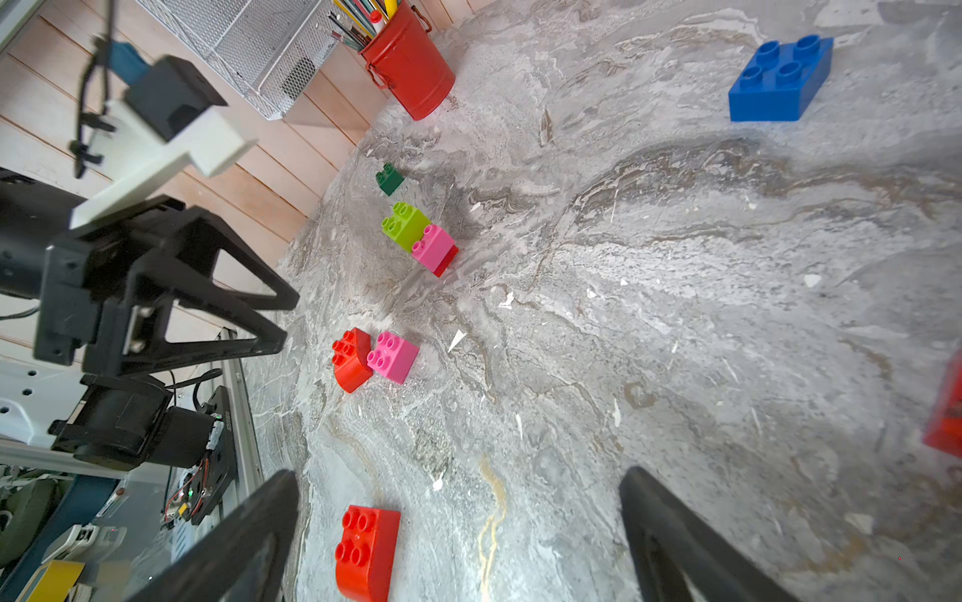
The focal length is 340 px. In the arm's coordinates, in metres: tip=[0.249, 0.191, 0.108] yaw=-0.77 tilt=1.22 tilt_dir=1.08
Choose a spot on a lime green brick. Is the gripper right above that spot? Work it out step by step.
Lime green brick: pixel (406, 224)
Going straight down, the gripper lands at: (592, 525)
Gap right in the picture ~ -0.089 m
Gap up in the picture ~ 0.201 m
Picture right, in the arm's axes = (cos(yaw), sin(yaw)) = (cos(-0.77), sin(-0.77)) = (0.718, -0.696)
Picture up, in the arm's axes = (-sin(yaw), cos(yaw)) = (0.696, 0.718)
Move = gap right * picture right + gap up * picture up = -0.089 * (0.718, -0.696) + 0.201 * (0.696, 0.718) = (0.076, 0.206) m
Goal = tip + move = (0.249, 0.191) + (0.076, 0.206) = (0.325, 0.397) m
Length of the move = sqrt(0.076**2 + 0.206**2) = 0.220 m
Lined up (within 0.02 m)? 0.220 >= 0.02, so no
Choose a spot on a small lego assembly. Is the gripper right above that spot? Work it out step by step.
Small lego assembly: pixel (369, 540)
Going straight down, the gripper lands at: (592, 525)
Gap right in the picture ~ -0.134 m
Gap up in the picture ~ -0.002 m
Picture right, in the arm's axes = (cos(yaw), sin(yaw)) = (cos(-0.77), sin(-0.77)) = (0.718, -0.696)
Picture up, in the arm's axes = (-sin(yaw), cos(yaw)) = (0.696, 0.718)
Move = gap right * picture right + gap up * picture up = -0.134 * (0.718, -0.696) + (-0.002) * (0.696, 0.718) = (-0.098, 0.092) m
Goal = tip + move = (0.249, 0.191) + (-0.098, 0.092) = (0.151, 0.283) m
Length of the move = sqrt((-0.098)**2 + 0.092**2) = 0.134 m
Lined up (within 0.02 m)? 0.134 >= 0.02, so no
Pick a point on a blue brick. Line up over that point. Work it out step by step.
Blue brick: pixel (776, 86)
Going straight down, the gripper lands at: (592, 525)
Gap right in the picture ~ 0.150 m
Gap up in the picture ~ 0.173 m
Picture right, in the arm's axes = (cos(yaw), sin(yaw)) = (cos(-0.77), sin(-0.77)) = (0.718, -0.696)
Picture up, in the arm's axes = (-sin(yaw), cos(yaw)) = (0.696, 0.718)
Move = gap right * picture right + gap up * picture up = 0.150 * (0.718, -0.696) + 0.173 * (0.696, 0.718) = (0.228, 0.020) m
Goal = tip + move = (0.249, 0.191) + (0.228, 0.020) = (0.477, 0.211) m
Length of the move = sqrt(0.228**2 + 0.020**2) = 0.229 m
Lined up before moving (within 0.02 m)? 0.229 >= 0.02, so no
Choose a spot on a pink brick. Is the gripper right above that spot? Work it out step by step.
Pink brick: pixel (392, 358)
Going straight down, the gripper lands at: (592, 525)
Gap right in the picture ~ -0.132 m
Gap up in the picture ~ 0.114 m
Picture right, in the arm's axes = (cos(yaw), sin(yaw)) = (cos(-0.77), sin(-0.77)) = (0.718, -0.696)
Picture up, in the arm's axes = (-sin(yaw), cos(yaw)) = (0.696, 0.718)
Move = gap right * picture right + gap up * picture up = -0.132 * (0.718, -0.696) + 0.114 * (0.696, 0.718) = (-0.015, 0.174) m
Goal = tip + move = (0.249, 0.191) + (-0.015, 0.174) = (0.234, 0.365) m
Length of the move = sqrt((-0.015)**2 + 0.174**2) = 0.175 m
Lined up (within 0.02 m)? 0.175 >= 0.02, so no
